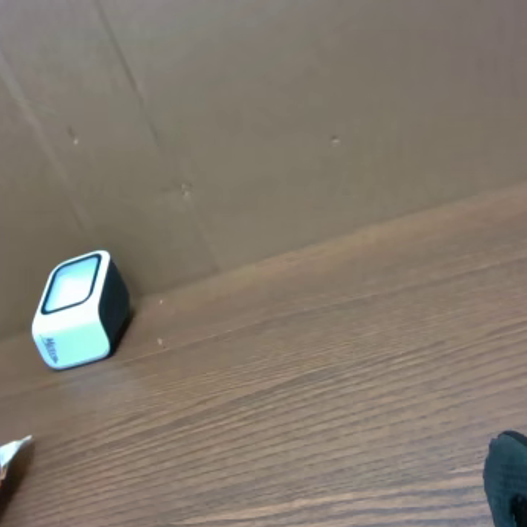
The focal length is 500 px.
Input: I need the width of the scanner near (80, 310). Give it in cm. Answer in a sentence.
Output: The estimated width of the scanner near (80, 310) is 11.7cm.
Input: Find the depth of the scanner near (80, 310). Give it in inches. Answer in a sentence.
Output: The distance from the camera to the scanner near (80, 310) is 21.9in.
